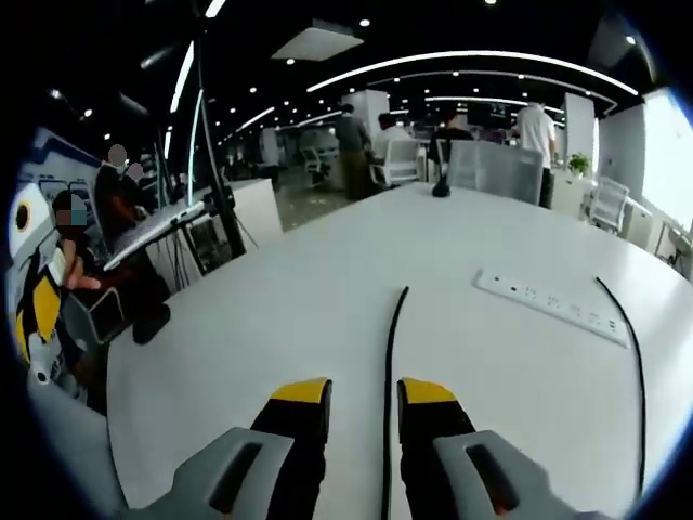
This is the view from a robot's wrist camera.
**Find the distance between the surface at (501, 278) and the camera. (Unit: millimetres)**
318 millimetres

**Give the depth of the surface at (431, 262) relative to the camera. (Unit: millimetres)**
380 millimetres

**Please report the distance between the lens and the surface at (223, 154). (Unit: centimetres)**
383.4 centimetres

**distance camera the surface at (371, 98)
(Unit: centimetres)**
406.2 centimetres

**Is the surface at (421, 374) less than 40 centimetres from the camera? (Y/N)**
Y

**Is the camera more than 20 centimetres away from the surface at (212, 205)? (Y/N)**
Y

